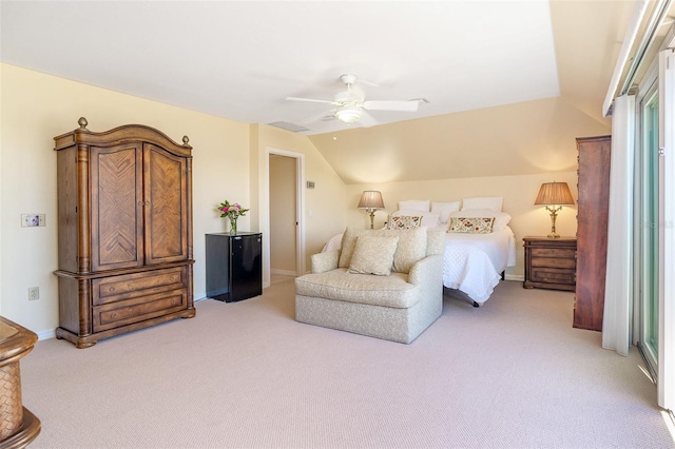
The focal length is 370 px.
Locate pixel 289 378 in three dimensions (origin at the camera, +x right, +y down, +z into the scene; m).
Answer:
(-0.33, 1.05, 2.54)

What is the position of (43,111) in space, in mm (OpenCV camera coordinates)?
(-2701, -1043, 3438)

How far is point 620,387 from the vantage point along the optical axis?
2369 mm

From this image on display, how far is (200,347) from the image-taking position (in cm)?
318

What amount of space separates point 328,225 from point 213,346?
159 inches

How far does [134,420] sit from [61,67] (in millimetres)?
3055

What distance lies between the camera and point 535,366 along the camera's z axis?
2.70 metres

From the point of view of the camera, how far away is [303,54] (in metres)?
3.00

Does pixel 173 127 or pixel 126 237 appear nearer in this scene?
pixel 126 237

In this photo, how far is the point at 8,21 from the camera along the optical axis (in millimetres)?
2504

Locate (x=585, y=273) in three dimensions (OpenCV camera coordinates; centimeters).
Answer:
(229, 45, 344)

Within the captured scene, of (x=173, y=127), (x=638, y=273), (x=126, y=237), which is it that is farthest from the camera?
(x=173, y=127)

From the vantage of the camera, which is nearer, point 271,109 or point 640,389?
point 640,389

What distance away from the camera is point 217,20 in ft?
8.15

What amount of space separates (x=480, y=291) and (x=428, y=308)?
67 cm

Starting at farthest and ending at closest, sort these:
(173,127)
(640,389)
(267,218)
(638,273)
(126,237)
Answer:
1. (267,218)
2. (173,127)
3. (126,237)
4. (638,273)
5. (640,389)

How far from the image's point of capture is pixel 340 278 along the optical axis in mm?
3613

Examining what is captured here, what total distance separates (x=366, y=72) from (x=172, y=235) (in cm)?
255

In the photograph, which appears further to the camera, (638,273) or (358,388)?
(638,273)

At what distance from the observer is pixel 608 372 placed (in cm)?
259

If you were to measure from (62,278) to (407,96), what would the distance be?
3872 mm

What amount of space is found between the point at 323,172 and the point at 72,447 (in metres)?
5.50

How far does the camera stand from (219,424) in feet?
6.59
